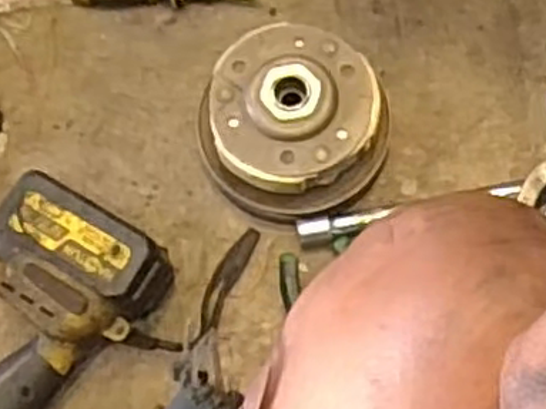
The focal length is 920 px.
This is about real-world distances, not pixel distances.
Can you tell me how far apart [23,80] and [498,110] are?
379 millimetres

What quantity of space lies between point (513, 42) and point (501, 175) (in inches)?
4.60

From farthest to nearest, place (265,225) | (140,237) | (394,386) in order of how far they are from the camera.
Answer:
(265,225) → (140,237) → (394,386)

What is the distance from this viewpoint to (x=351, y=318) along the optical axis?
26.7 centimetres

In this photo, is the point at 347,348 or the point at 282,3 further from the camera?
the point at 282,3

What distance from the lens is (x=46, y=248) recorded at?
62.2cm

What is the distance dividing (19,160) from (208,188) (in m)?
0.152

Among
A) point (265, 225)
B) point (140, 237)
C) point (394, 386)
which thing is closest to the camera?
point (394, 386)

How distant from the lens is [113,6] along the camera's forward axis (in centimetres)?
76.6

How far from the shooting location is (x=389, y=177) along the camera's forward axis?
702 mm

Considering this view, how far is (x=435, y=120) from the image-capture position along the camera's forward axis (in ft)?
2.341

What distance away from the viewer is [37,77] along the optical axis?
29.47 inches

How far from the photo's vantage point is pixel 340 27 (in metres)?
0.748

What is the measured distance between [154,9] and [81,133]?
4.79 inches

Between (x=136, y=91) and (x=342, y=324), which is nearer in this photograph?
(x=342, y=324)

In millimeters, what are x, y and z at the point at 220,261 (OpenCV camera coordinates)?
(-40, 43, 691)

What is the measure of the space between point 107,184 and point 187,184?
63 mm

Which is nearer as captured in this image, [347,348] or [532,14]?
[347,348]

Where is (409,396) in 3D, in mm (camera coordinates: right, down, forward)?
(37, 51, 246)

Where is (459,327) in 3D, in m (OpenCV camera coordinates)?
(0.050, 0.033, 0.244)

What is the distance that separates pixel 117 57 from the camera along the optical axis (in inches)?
29.64

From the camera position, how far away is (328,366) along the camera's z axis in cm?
26.8
